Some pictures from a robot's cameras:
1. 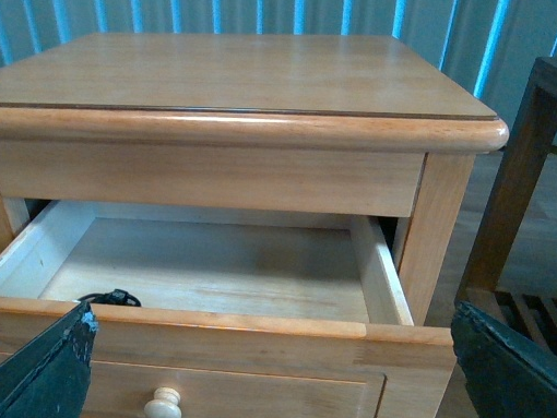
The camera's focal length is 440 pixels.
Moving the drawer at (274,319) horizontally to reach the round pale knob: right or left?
left
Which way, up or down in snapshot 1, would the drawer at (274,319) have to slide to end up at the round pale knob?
down
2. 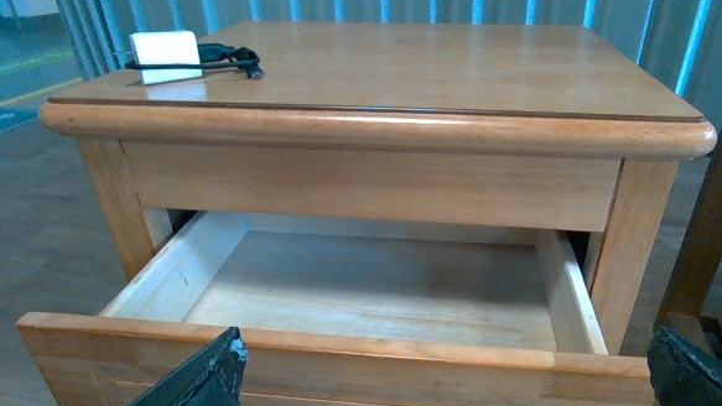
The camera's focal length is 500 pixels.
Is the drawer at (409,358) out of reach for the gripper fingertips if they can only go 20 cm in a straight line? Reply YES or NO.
NO
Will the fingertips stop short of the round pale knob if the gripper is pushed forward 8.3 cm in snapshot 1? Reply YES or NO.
YES
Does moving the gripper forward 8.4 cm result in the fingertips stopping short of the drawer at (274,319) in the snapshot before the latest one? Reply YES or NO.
YES
